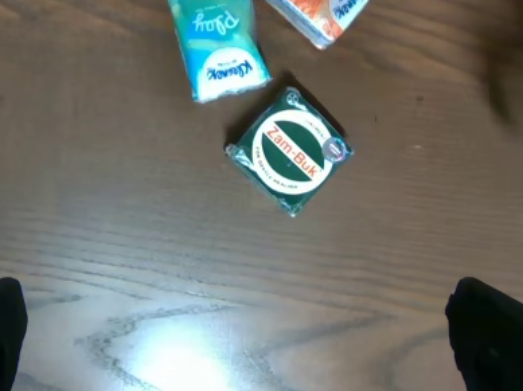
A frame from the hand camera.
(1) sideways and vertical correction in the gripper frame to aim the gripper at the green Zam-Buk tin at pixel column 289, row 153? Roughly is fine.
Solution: Right 4 centimeters, down 6 centimeters.
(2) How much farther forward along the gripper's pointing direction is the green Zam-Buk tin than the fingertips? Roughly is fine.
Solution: 19 centimeters.
